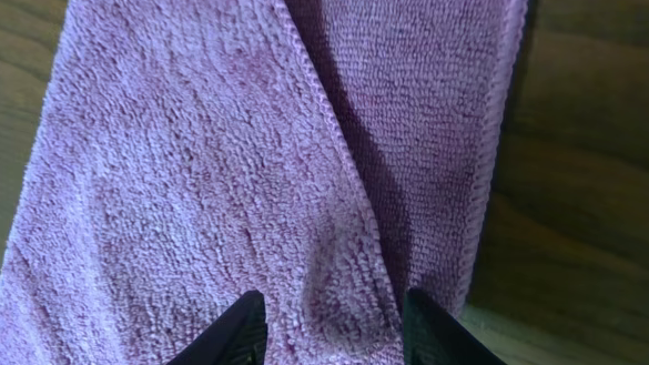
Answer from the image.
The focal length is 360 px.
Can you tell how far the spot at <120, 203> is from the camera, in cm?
14.5 cm

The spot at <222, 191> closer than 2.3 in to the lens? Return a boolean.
False

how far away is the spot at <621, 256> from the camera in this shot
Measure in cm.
8.4 cm

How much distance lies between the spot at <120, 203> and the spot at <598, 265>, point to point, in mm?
161 mm

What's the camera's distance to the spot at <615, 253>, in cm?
8.4 cm

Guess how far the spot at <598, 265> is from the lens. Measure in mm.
86 mm

